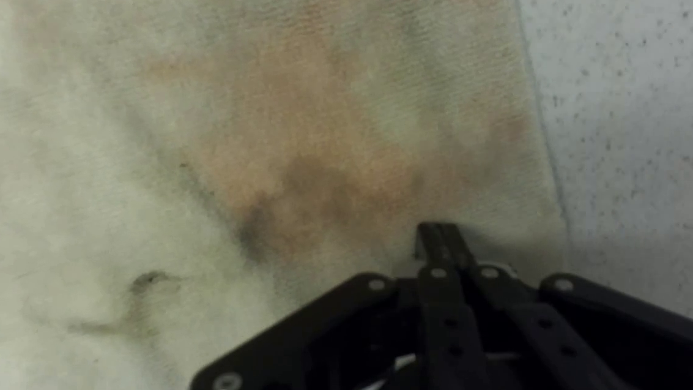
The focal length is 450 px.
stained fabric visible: yes
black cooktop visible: no
